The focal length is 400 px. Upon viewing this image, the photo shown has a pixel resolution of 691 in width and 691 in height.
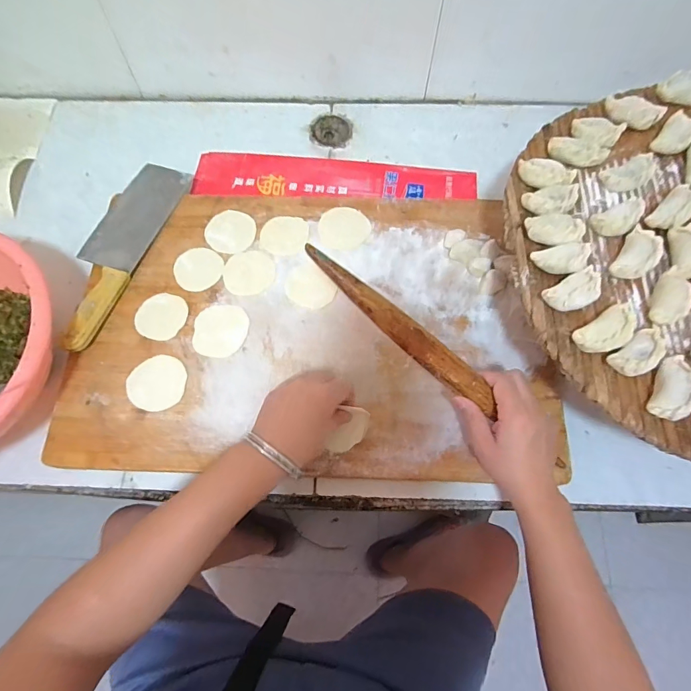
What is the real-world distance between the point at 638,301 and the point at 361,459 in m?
0.30

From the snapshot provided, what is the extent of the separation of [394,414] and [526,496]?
153 millimetres

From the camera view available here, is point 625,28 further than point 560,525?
Yes

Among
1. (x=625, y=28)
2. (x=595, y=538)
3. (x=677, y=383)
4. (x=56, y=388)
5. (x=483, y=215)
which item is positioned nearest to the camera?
(x=677, y=383)

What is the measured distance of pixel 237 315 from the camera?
1.606ft

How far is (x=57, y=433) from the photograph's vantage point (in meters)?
0.43

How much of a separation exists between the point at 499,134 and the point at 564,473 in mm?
512

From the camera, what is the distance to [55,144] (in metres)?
0.63

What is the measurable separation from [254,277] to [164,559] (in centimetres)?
33.3

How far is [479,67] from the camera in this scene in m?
0.65

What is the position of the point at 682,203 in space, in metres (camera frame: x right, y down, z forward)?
(0.323, -0.132, 0.410)

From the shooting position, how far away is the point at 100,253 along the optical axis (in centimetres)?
51.1

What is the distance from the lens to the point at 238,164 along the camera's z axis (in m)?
0.62

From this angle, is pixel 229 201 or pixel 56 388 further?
pixel 229 201

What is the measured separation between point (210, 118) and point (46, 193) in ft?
0.87

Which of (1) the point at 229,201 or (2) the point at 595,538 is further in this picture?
(2) the point at 595,538

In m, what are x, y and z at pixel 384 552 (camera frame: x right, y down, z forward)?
(0.103, 0.549, 1.010)

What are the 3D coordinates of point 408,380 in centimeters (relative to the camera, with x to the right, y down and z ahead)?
(7.1, 4.2, 45.8)

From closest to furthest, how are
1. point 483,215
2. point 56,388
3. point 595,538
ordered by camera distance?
point 56,388 → point 483,215 → point 595,538

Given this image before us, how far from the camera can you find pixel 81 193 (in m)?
0.60

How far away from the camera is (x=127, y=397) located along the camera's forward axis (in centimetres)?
44.5

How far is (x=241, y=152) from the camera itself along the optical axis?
63.2cm

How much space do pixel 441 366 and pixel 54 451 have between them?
0.42 metres
